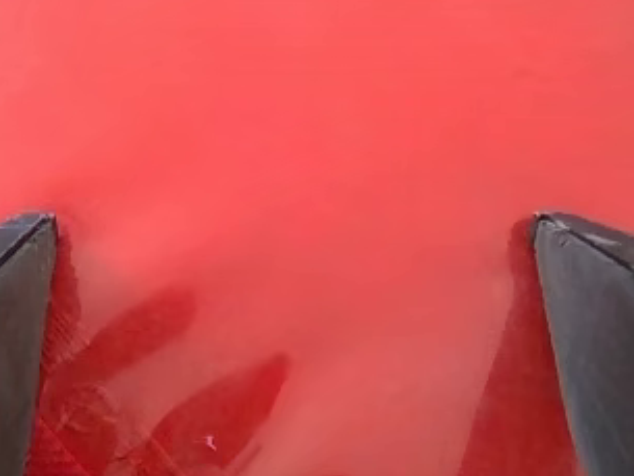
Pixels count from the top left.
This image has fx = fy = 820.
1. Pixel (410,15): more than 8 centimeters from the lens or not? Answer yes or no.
Yes.
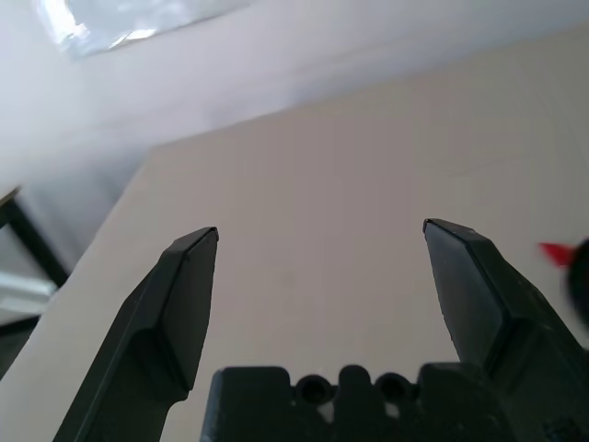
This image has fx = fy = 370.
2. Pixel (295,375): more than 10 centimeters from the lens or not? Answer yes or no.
Yes.
